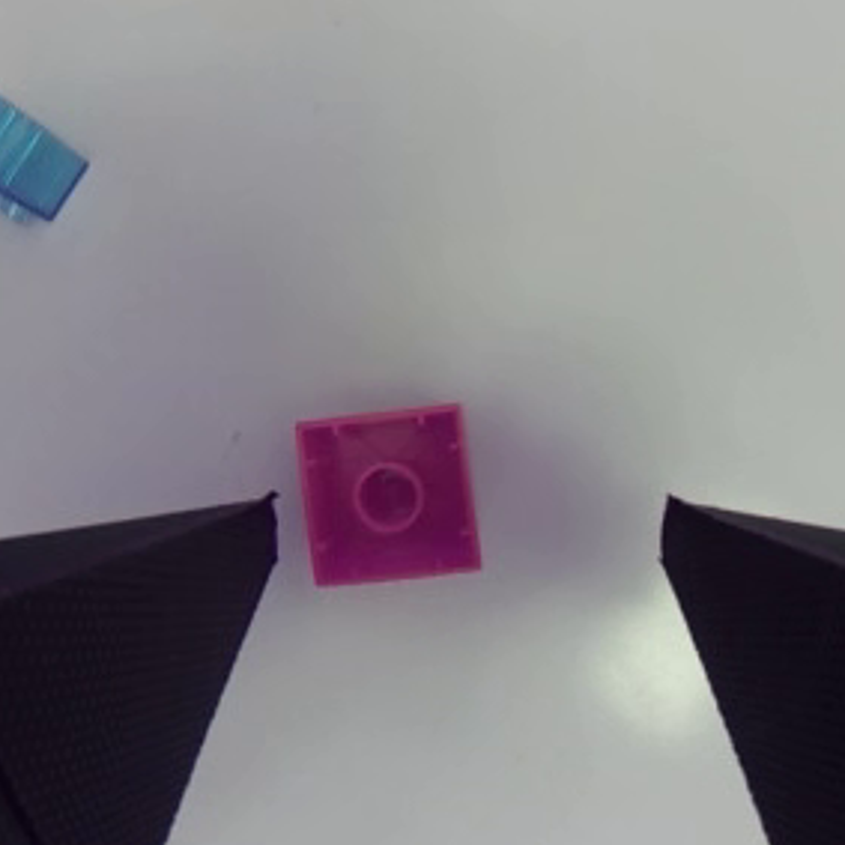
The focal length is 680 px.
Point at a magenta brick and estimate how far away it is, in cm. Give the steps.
Position in the image: (380, 461)
Edges: (306, 506), (469, 487)
Size in the image = sqrt((469 - 306)^2 + (506 - 487)^2) = 164 px
Real size ≈ 3.1 cm
Distance = focal length * real size / size in the image = 680 * 3.1 / 164 = 12.9 cm
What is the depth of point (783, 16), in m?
0.164
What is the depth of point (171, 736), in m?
0.069
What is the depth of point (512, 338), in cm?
15.0
